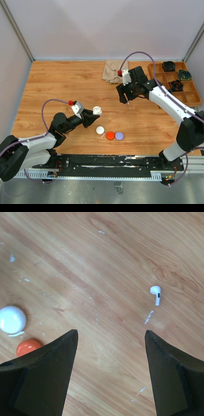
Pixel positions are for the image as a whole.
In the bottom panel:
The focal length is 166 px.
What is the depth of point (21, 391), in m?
0.06
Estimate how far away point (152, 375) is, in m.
0.12
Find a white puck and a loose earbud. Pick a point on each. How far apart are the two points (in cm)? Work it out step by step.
White puck: pixel (11, 319), depth ≈ 28.2 cm
Loose earbud: pixel (155, 294), depth ≈ 26.6 cm
Gap in the image plane ≈ 24.8 cm
Depth gap = 28.2 - 26.6 = 1.6 cm
Distance = sqrt(gap in the image plane^2 + depth gap^2) = sqrt(24.8^2 + 1.6^2) = 24.9 cm
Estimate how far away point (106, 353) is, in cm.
30.4
